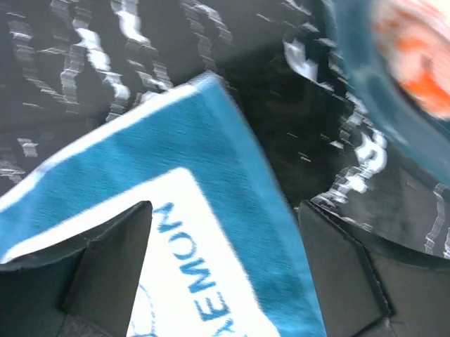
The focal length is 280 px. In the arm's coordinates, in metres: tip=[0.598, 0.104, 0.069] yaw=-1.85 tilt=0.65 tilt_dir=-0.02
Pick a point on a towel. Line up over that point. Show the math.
Towel: at (226, 269)
Spot straight below the gripper: (239, 181)
Offset right in the image ~ -0.011 m
Offset up in the image ~ -0.076 m
Image right, in the arm's axes = (cos(yaw), sin(yaw)) = (cos(-1.85), sin(-1.85)) = (-0.276, -0.961)
Image up, in the arm's axes = (-sin(yaw), cos(yaw)) = (0.961, -0.276)
Move = offset right * image right + offset up * image up = -0.011 * (-0.276, -0.961) + (-0.076) * (0.961, -0.276) = (-0.070, 0.032) m
Target = tip + move = (0.598, 0.104) + (-0.070, 0.032) = (0.528, 0.136) m
Length of the move = sqrt((-0.070)**2 + 0.032**2) = 0.077 m
Lined up before the move (within 0.02 m)? 0.077 >= 0.02, so no
